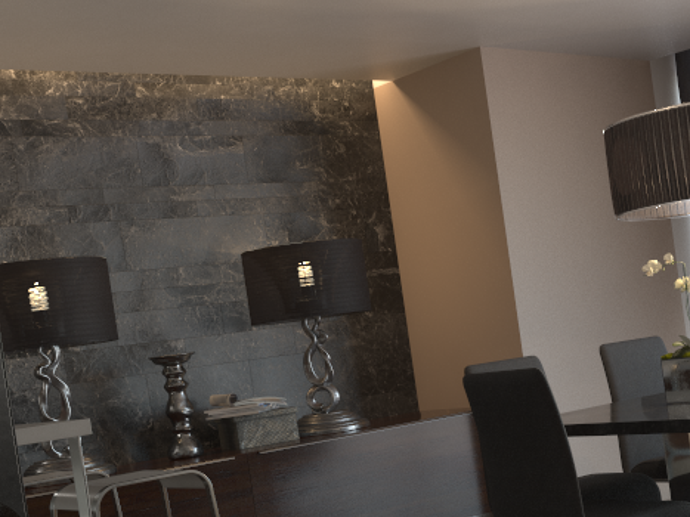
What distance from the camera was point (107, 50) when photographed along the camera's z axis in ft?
19.7

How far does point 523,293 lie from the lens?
658 cm

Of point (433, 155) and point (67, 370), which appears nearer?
point (67, 370)

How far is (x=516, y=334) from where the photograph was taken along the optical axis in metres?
6.55

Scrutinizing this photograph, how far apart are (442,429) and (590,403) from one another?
843mm

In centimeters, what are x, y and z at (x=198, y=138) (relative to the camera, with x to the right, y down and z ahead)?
(-70, -59, 684)

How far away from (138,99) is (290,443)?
1.85 meters

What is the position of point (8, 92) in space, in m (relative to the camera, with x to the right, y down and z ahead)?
(-1.48, -0.74, 6.38)

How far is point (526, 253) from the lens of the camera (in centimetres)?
663

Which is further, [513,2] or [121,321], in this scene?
[121,321]

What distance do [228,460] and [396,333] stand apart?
5.51ft

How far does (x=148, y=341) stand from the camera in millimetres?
6552

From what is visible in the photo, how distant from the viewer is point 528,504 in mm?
3766

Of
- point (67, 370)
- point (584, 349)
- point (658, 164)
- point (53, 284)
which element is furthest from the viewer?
point (584, 349)

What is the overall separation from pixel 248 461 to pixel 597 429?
2409mm

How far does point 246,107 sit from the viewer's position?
23.0 feet

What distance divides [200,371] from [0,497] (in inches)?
220

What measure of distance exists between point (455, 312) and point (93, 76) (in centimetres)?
210

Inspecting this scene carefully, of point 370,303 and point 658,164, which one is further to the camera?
point 370,303

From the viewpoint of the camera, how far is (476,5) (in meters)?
5.79

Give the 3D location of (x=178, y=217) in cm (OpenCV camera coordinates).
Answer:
(-80, -19, 672)

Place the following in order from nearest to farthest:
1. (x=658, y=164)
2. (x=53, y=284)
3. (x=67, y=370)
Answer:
(x=658, y=164) < (x=53, y=284) < (x=67, y=370)

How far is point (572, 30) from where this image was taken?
6.45 m
